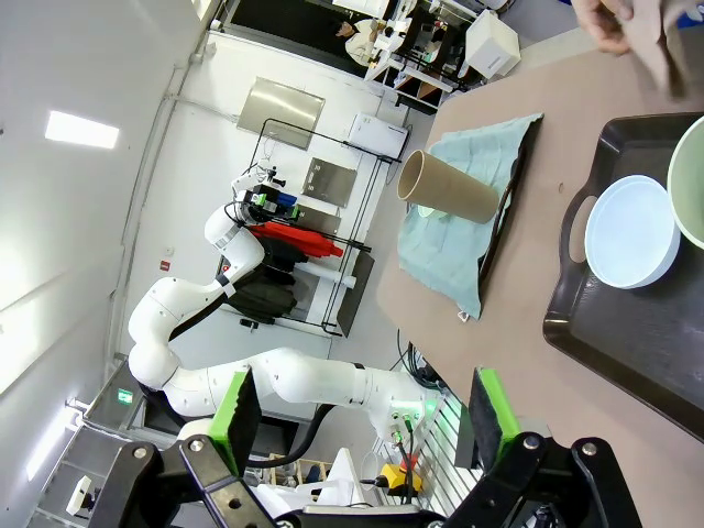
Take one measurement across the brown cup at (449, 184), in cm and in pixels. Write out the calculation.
Real size ≈ 7.1 cm
Edge pixels: (442, 210), (455, 168)
Size in the image = sqrt((455 - 442)^2 + (210 - 168)^2) = 44 px
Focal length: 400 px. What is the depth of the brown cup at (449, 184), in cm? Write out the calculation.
Depth = focal length * real size / size in the image = 400 * 7.1 / 44 = 64.5 cm
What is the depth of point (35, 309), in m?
1.966
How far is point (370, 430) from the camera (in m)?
2.890
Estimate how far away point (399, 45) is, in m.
2.516
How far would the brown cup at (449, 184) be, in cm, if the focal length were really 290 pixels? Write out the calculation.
Depth = focal length * real size / size in the image = 290 * 7.1 / 44 = 46.8 cm
